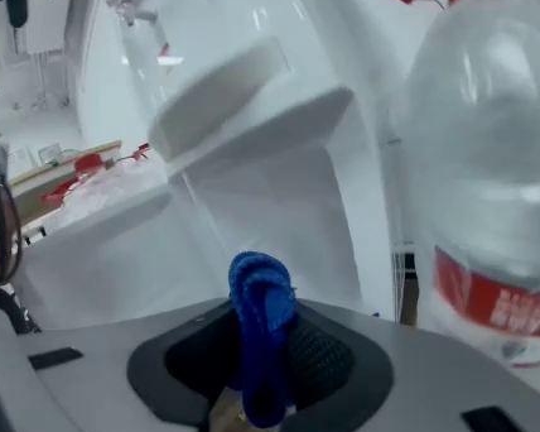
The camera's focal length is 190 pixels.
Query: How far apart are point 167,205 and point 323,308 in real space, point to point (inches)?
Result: 11.4
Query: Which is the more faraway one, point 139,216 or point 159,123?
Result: point 139,216
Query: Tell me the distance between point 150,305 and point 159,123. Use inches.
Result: 10.7
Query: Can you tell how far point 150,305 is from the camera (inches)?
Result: 10.5
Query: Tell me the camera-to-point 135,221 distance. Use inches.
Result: 10.1
